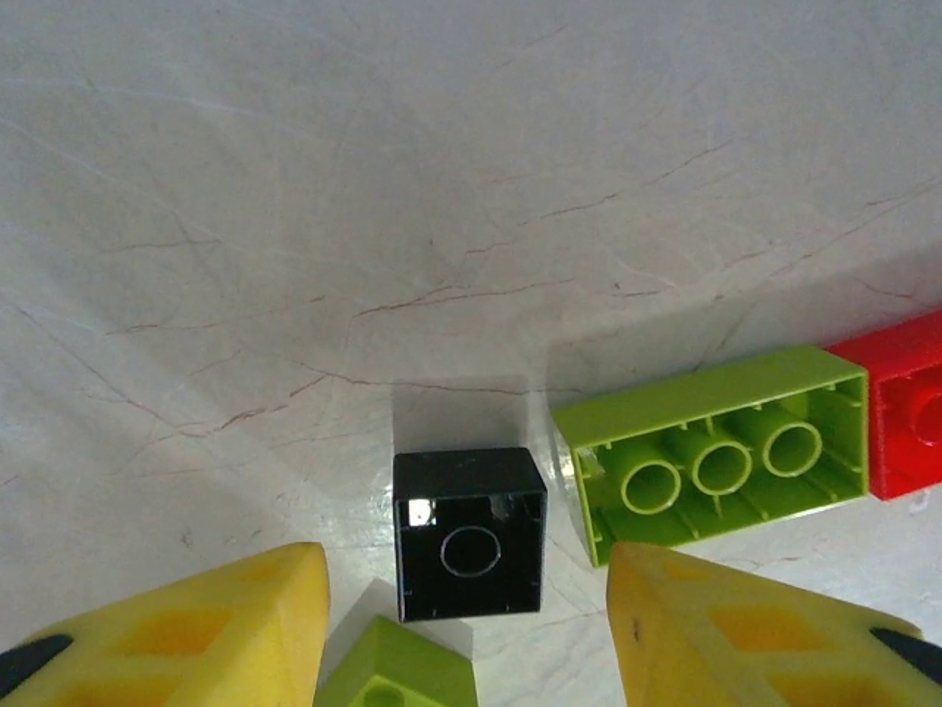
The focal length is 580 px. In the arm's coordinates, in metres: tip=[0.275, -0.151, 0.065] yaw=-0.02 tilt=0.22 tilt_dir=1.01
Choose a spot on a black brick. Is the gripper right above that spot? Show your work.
Black brick: pixel (471, 535)
Where the gripper would land: (451, 495)
Error right in the image ≈ 0.004 m
Error up in the image ≈ -0.010 m
Image right, in the arm's axes = (cos(yaw), sin(yaw)) = (cos(-0.02), sin(-0.02)) = (1.000, -0.020)
Image up, in the arm's axes = (-sin(yaw), cos(yaw)) = (0.020, 1.000)
Move = error right * image right + error up * image up = 0.004 * (1.000, -0.020) + (-0.010) * (0.020, 1.000) = (0.004, -0.010) m
New position = tip + move = (0.275, -0.151) + (0.004, -0.010) = (0.279, -0.161) m
Length of the move = sqrt(0.004^2 + (-0.010)^2) = 0.011 m
Lined up (within 0.02 m)? 0.011 < 0.02, so yes
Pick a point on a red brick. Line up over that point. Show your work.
Red brick: pixel (905, 427)
Where the gripper would land: (451, 495)
Error right in the image ≈ 0.101 m
Error up in the image ≈ 0.009 m
Image right, in the arm's axes = (cos(yaw), sin(yaw)) = (cos(-0.02), sin(-0.02)) = (1.000, -0.020)
Image up, in the arm's axes = (-sin(yaw), cos(yaw)) = (0.020, 1.000)
Move = error right * image right + error up * image up = 0.101 * (1.000, -0.020) + 0.009 * (0.020, 1.000) = (0.101, 0.007) m
New position = tip + move = (0.275, -0.151) + (0.101, 0.007) = (0.376, -0.144) m
Length of the move = sqrt(0.101^2 + 0.007^2) = 0.101 m
Already lined up (within 0.02 m)? 0.101 >= 0.02, so no
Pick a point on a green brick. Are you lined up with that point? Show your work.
Green brick: pixel (720, 472)
Where the gripper would land: (451, 495)
Error right in the image ≈ 0.059 m
Error up in the image ≈ 0.000 m
Image right, in the arm's axes = (cos(yaw), sin(yaw)) = (cos(-0.02), sin(-0.02)) = (1.000, -0.020)
Image up, in the arm's axes = (-sin(yaw), cos(yaw)) = (0.020, 1.000)
Move = error right * image right + error up * image up = 0.059 * (1.000, -0.020) + 0.000 * (0.020, 1.000) = (0.059, -0.001) m
New position = tip + move = (0.275, -0.151) + (0.059, -0.001) = (0.334, -0.152) m
Length of the move = sqrt(0.059^2 + (-0.001)^2) = 0.059 m
Lined up (within 0.02 m)? 0.059 >= 0.02, so no
